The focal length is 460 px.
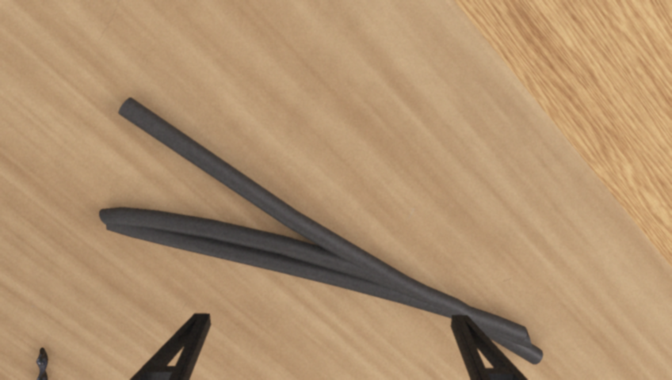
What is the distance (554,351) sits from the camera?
15.9cm

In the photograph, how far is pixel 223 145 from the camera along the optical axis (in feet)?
0.446

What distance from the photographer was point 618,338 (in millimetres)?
156

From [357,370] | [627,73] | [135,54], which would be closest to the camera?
[135,54]

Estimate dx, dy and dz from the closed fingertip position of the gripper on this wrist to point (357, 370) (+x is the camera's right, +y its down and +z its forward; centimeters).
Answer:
(0.9, 2.8, 3.4)

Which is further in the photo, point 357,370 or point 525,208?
point 357,370

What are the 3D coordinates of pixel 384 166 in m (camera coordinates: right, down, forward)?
(0.014, -0.007, 0.136)

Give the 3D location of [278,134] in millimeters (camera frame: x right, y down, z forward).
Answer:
(-17, -16, 134)

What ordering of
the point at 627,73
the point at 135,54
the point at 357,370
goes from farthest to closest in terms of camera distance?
the point at 627,73 → the point at 357,370 → the point at 135,54

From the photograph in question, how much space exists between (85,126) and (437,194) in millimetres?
106

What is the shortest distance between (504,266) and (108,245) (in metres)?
0.129

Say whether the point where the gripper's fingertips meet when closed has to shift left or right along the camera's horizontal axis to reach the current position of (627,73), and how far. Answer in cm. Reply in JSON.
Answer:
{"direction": "right", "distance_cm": 61.4}

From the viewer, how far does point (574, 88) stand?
982mm

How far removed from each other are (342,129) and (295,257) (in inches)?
1.67

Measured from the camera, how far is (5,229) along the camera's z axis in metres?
0.150

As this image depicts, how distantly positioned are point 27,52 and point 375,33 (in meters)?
0.097

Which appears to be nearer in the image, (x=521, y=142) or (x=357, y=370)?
(x=521, y=142)

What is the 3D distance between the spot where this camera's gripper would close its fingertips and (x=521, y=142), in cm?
7.5

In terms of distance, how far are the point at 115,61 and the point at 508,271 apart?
5.28 inches

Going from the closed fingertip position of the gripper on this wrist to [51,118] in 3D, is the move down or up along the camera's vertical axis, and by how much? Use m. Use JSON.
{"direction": "up", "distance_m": 0.058}

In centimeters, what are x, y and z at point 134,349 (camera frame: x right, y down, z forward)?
(-7.3, 5.8, 16.6)

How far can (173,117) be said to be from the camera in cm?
13.4

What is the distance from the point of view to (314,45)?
0.409ft

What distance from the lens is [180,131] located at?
0.133 m

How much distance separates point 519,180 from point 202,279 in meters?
0.106

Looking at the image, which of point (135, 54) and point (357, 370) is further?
point (357, 370)

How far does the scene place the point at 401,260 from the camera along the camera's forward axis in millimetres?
148
